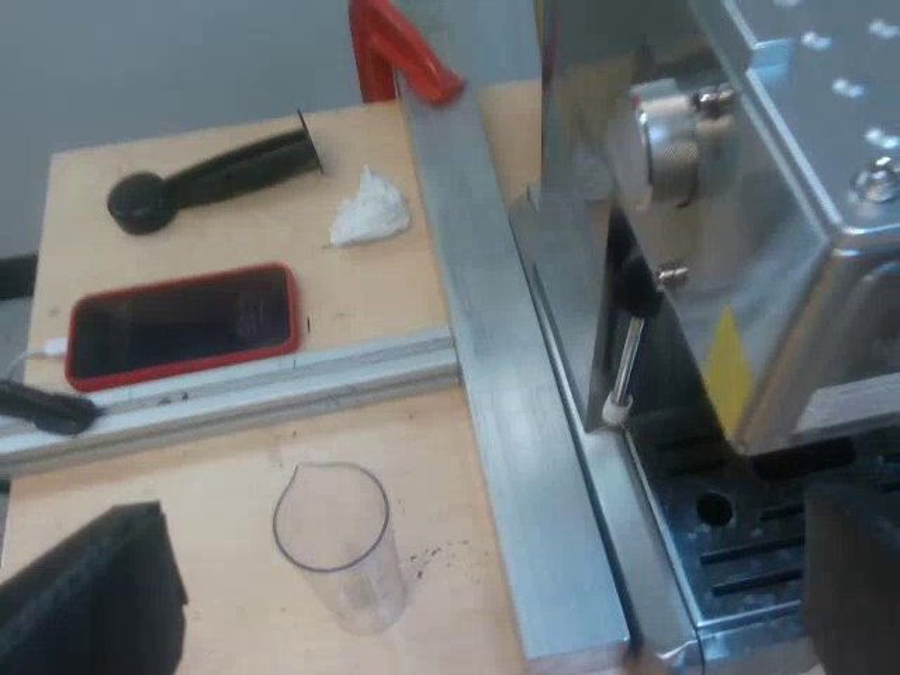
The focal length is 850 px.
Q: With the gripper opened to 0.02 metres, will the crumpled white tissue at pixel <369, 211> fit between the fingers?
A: No.
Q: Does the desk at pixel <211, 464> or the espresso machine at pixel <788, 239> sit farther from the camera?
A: Farther: the desk
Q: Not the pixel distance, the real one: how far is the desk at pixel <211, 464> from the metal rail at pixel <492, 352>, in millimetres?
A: I'd say 187 millimetres.
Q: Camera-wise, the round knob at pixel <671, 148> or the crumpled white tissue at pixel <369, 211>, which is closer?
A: Looks like the round knob.
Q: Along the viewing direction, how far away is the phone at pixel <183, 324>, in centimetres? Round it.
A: Approximately 57 centimetres.
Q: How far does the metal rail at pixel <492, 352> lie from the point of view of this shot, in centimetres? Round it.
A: Close to 50 centimetres.
